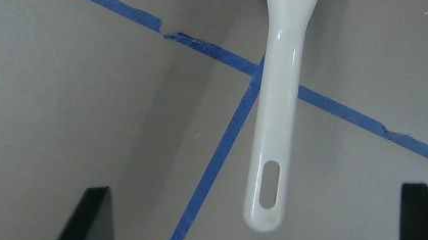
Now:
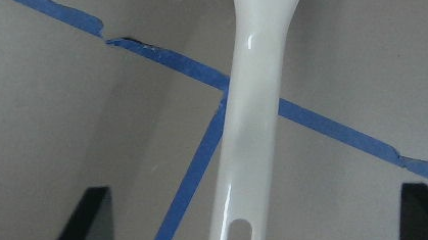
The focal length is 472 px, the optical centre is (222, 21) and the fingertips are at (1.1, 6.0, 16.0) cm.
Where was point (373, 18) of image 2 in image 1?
[368, 22]
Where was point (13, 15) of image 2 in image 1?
[94, 14]
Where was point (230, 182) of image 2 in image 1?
[264, 137]
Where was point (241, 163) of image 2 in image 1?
[272, 123]
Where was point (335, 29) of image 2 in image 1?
[339, 29]
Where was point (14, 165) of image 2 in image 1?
[87, 131]
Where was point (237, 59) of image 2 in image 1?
[269, 50]
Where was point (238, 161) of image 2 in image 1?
[270, 122]
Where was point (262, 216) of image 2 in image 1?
[286, 161]
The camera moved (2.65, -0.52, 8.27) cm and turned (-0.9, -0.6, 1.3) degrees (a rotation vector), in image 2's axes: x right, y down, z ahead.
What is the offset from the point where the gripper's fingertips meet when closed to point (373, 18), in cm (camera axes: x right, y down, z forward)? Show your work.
In image 1: (368, 22)
Lens distortion: small
With the camera's turn undone = (368, 22) rotated by (0.9, 0.6, -1.3) degrees = (373, 11)
Shift in y = 11 - 18 = -7 px, too small to triangulate
Depth by eye ~ 27.4 cm
Right of the camera = (x - centre x) * depth / focal length = (373 - 222) * 27.4 / 472 = 8.8 cm
Down from the camera = (y - centre y) * depth / focal length = (18 - 21) * 27.4 / 472 = -0.2 cm
Offset = (right, down, depth) - fingertips = (8.8, -0.2, 27.4) - (1.1, 6.0, 16.0) = (7.7, -6.2, 11.4) cm
Between the fingers? no
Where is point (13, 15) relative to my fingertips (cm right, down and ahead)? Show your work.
In image 1: (94, 14)
Lens distortion: small
With the camera's turn undone = (94, 14) rotated by (0.9, 0.6, -1.3) degrees = (99, 9)
Shift in x = 99 - 13 = 86 px
Pixels from centre = 99 - 222 = -123 px
Depth = (focal length * move right - pixels from centre * move ahead) / shift = (472 * 2.65 - (-123) * 8.27) / 86 = (1250.8 - (-1017.21)) / 86 = 2268.01 / 86 = 26.4 cm
Right of the camera = (x - centre x) * depth / focal length = (13 - 222) * 26.4 / 472 = -11.7 cm
Down from the camera = (y - centre y) * depth / focal length = (15 - 21) * 26.4 / 472 = -0.3 cm
Offset = (right, down, depth) - fingertips = (-11.7, -0.3, 26.4) - (1.1, 6.0, 16.0) = (-12.8, -6.3, 10.4) cm
Between the fingers? no
